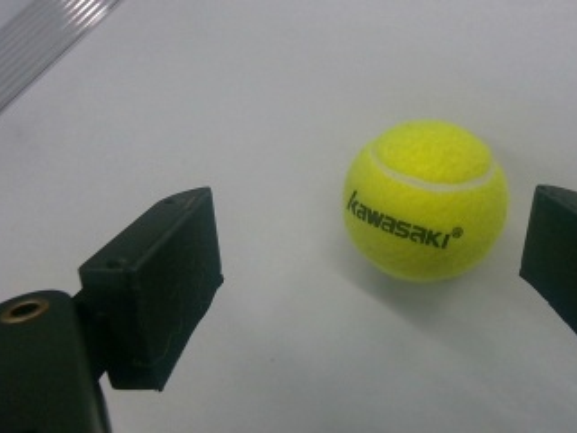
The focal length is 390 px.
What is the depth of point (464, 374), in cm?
16.4
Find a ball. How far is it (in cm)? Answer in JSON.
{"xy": [426, 199], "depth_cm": 13.4}
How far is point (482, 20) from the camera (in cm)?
24.1
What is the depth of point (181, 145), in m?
0.25
